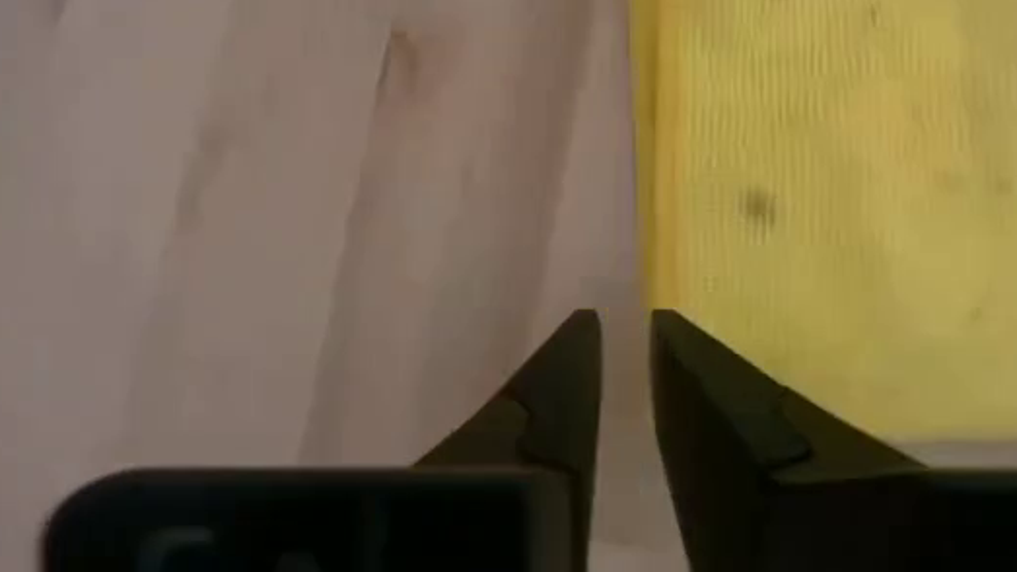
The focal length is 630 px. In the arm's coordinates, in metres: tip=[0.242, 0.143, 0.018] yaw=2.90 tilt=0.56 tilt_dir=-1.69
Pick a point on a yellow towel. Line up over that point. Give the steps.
Yellow towel: pixel (916, 30)
Where the gripper would land: (634, 335)
Gap right in the image ≈ 0.065 m
Gap up in the image ≈ 0.068 m
Image right, in the arm's axes = (cos(yaw), sin(yaw)) = (cos(2.90), sin(2.90)) = (-0.971, 0.239)
Image up, in the arm's axes = (-sin(yaw), cos(yaw)) = (-0.239, -0.971)
Move = gap right * image right + gap up * image up = 0.065 * (-0.971, 0.239) + 0.068 * (-0.239, -0.971) = (-0.079, -0.050) m
New position = tip + move = (0.242, 0.143) + (-0.079, -0.050) = (0.163, 0.093) m
Length of the move = sqrt((-0.079)^2 + (-0.050)^2) = 0.093 m
Lined up before the move (within 0.02 m)? 0.093 >= 0.02, so no
